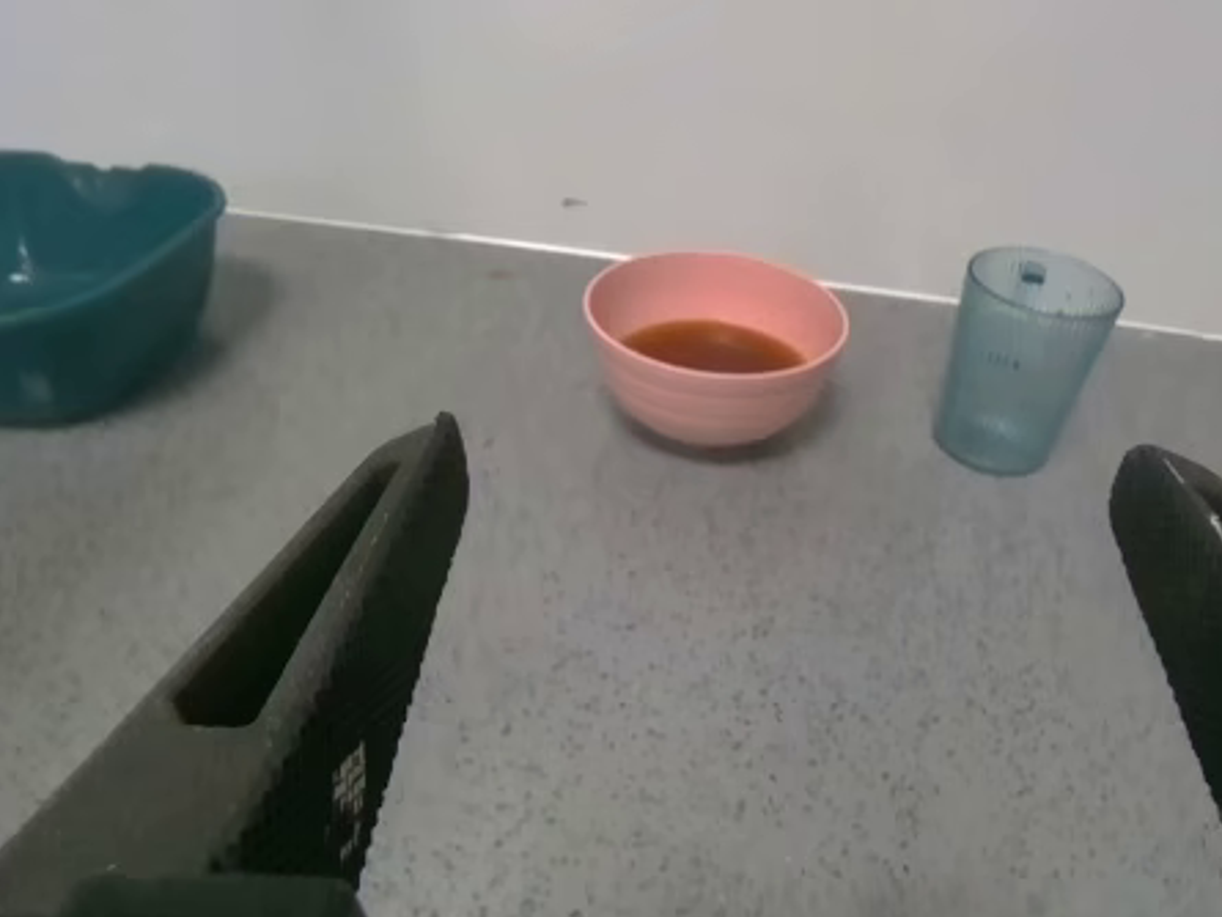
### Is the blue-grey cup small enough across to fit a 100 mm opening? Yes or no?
Yes

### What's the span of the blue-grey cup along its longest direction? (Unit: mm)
130 mm

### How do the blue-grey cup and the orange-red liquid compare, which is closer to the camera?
The blue-grey cup

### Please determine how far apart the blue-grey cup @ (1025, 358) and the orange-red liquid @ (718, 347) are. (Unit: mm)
186 mm

